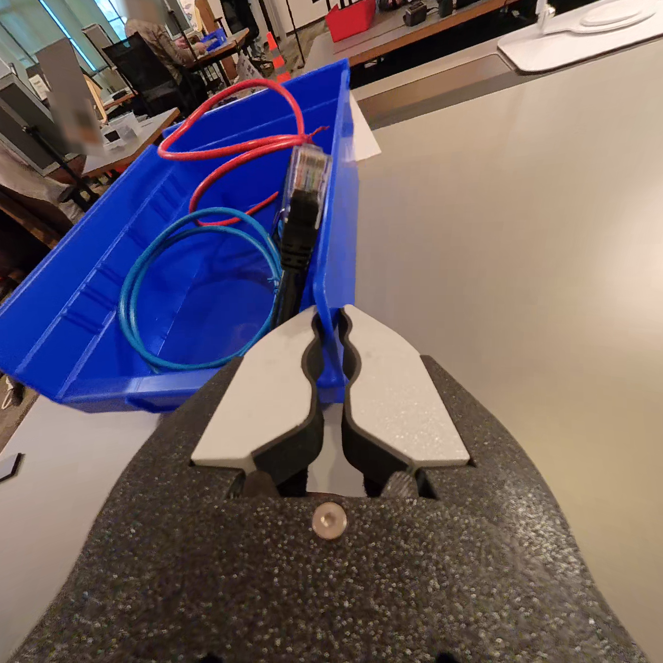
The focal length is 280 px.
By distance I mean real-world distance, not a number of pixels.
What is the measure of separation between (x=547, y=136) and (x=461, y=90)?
17.7 centimetres

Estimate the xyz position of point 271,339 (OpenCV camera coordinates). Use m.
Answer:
(-0.022, 0.003, 0.102)

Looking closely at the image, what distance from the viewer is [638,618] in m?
0.101

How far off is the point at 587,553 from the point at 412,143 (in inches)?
15.26

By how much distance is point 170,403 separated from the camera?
6.65 inches

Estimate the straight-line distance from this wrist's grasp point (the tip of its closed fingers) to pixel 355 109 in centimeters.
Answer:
45.9

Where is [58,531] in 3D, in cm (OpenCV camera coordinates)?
(-18.7, 13.7, 19.1)

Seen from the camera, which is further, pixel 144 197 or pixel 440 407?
pixel 144 197

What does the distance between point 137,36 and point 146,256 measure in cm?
375.3

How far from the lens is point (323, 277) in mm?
111

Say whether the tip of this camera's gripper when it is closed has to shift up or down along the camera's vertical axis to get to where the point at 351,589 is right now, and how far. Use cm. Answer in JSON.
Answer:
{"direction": "down", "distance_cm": 4.9}

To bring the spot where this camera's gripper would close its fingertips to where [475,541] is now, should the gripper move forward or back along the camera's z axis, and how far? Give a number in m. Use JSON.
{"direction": "back", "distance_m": 0.097}

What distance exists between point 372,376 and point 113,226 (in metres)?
0.270

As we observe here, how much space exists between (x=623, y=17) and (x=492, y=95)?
0.168m

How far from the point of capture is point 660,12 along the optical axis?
1.058 feet

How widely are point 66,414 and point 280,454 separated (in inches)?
11.77

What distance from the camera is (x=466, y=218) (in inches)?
9.47

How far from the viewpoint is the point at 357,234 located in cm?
27.2

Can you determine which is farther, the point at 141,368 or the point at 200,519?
the point at 141,368

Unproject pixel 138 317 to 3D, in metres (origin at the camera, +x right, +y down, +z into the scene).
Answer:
(-0.169, -0.012, 0.244)

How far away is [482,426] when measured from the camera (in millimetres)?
71

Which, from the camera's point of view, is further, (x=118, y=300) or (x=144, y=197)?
(x=144, y=197)

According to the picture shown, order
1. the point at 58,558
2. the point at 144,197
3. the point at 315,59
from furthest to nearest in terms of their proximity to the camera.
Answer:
the point at 315,59
the point at 144,197
the point at 58,558

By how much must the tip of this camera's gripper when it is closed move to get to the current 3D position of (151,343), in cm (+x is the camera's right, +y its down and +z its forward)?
(-16.1, 2.1, 10.6)

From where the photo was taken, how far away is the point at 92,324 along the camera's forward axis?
0.210 meters

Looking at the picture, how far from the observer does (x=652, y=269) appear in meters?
0.169

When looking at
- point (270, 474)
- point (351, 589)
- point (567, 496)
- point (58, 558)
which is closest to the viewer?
point (351, 589)
